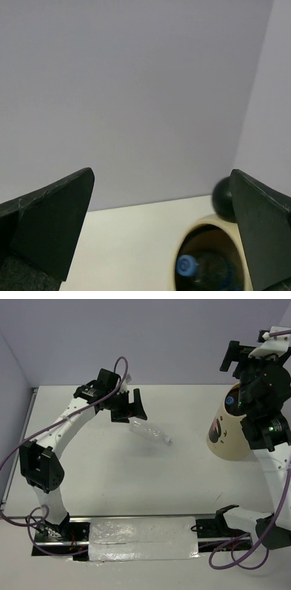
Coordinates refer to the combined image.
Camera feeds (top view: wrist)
1. Along the approach axis only, how far from the fingertips to the bin at column 190, row 242? (Unit: millimeters) A rough figure will do. Just the number.
54
2. How close are the fingertips to the black ball ear at column 222, row 197, distance-wise? (Unit: millimeters) A rough figure will do. Just the number.
235
3. tool tip to the blue-capped bottle at column 186, row 266, distance please
(Unit: millimeters) A rough figure will do. Just the number.
301
4. Do I correct left or right to get aligned with the bin at column 190, row 242?
right
